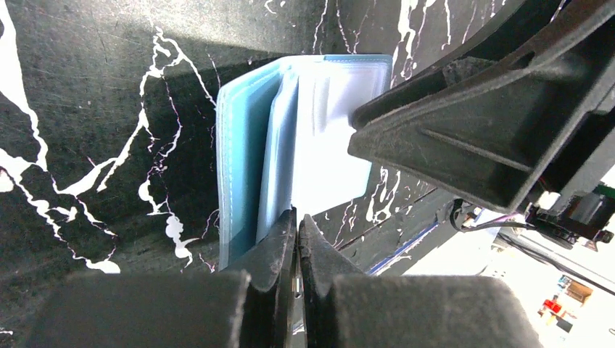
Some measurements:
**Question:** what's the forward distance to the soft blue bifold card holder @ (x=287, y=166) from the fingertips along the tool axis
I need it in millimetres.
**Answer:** 21 millimetres.

